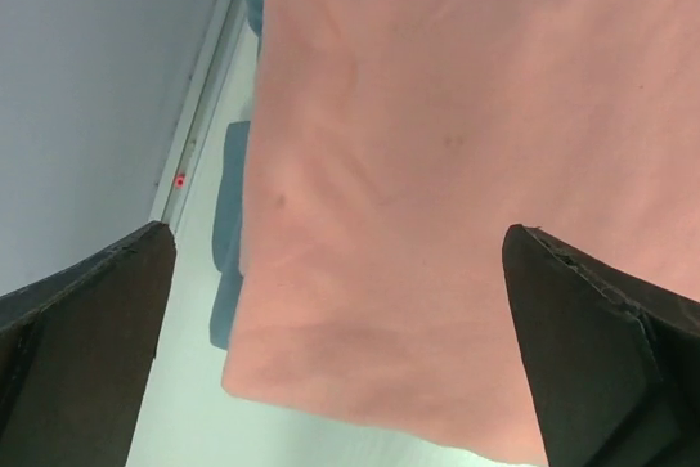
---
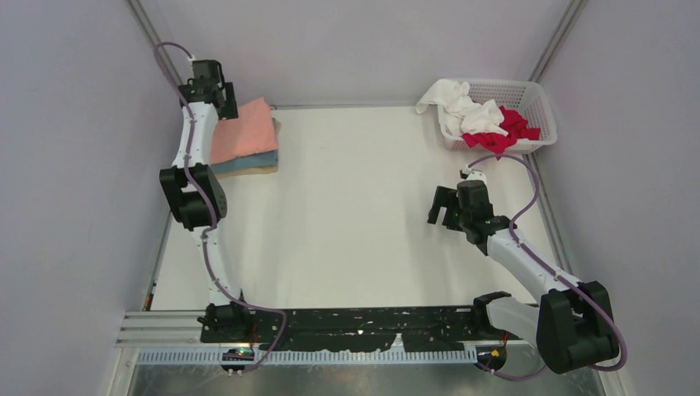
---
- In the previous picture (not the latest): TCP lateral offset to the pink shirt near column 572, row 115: 96mm to the right.
